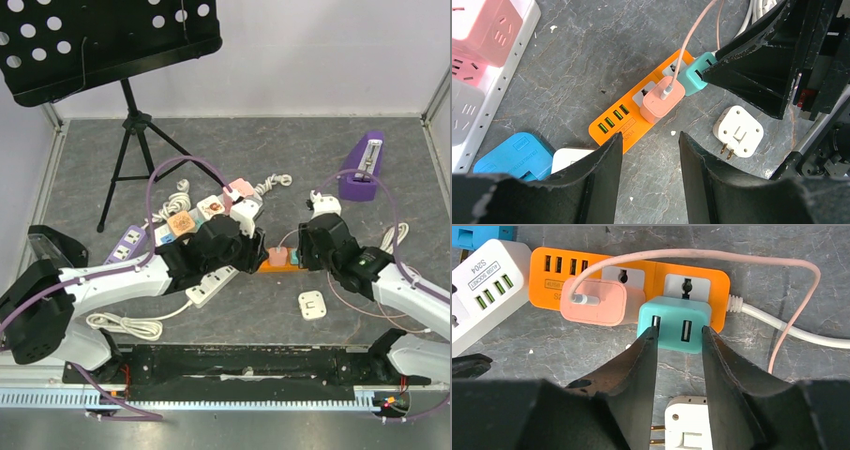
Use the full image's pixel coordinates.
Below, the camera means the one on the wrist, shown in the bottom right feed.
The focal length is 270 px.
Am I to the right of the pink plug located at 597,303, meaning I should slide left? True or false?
true
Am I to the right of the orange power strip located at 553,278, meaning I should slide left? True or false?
true
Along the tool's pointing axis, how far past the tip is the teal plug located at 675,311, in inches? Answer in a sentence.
Ignoring sideways offset, the teal plug located at 675,311 is ahead of the fingertips along the gripper's pointing direction by 0.4 in.
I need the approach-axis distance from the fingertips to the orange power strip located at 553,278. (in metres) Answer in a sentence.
Looking down the gripper's axis, the fingertips are behind the orange power strip located at 553,278 by 0.067 m.
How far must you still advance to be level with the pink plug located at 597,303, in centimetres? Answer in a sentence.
Along the tool axis, the pink plug located at 597,303 sits beyond the tool tip by 1.9 cm.
